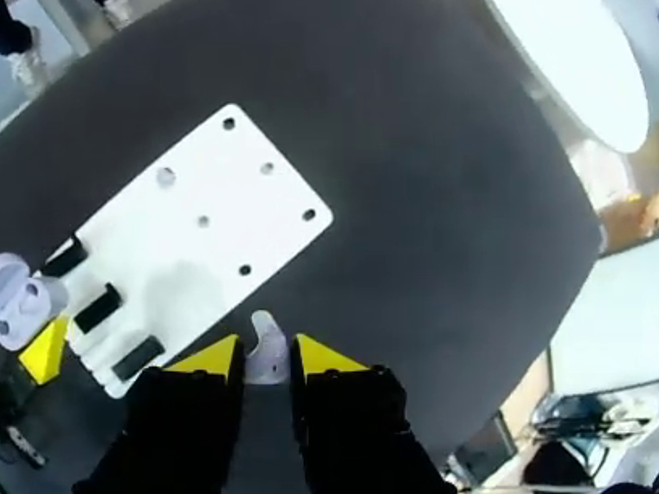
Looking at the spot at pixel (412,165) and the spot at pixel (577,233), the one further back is the spot at pixel (577,233).
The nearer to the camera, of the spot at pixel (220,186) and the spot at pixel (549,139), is the spot at pixel (220,186).
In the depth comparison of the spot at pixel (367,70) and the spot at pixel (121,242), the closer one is the spot at pixel (121,242).
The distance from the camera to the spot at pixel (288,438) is 12.5 in.
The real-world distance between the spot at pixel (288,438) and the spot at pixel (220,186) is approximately 10.5 in.
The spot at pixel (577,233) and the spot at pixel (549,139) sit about 5.6 in from each other.
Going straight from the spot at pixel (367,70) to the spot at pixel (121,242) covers 12.8 in.
